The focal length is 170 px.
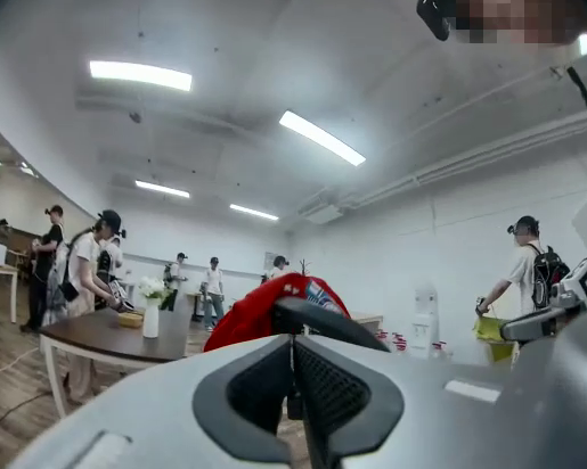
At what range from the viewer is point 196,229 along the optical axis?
4.682 metres

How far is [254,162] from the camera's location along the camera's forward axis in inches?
136.91

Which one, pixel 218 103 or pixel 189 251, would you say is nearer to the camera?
pixel 218 103

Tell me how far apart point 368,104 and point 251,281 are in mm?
5258

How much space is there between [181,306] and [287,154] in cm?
464.8

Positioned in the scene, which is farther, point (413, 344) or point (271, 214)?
point (271, 214)

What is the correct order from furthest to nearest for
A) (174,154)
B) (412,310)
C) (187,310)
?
(187,310), (174,154), (412,310)

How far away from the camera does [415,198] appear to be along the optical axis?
271.2 centimetres

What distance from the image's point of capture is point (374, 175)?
3461mm

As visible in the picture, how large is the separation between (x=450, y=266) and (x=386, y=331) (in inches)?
59.03

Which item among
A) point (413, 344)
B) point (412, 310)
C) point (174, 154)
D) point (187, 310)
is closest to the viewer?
point (413, 344)

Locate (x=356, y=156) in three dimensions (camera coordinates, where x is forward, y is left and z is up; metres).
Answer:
(2.181, -0.841, 1.068)

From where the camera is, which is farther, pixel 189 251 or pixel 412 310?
pixel 189 251

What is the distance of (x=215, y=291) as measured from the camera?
377.9 cm

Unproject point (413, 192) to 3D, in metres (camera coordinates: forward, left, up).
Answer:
(2.768, -2.173, 0.797)

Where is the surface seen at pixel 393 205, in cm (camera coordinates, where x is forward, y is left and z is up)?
(309.0, -194.9, 59.5)

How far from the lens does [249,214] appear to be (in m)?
5.404

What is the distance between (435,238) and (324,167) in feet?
8.192

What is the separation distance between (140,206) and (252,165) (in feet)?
11.407

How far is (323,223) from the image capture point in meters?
4.942

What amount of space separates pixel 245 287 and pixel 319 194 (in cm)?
357.3

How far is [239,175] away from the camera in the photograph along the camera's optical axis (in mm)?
3918

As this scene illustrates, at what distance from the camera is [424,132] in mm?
2289
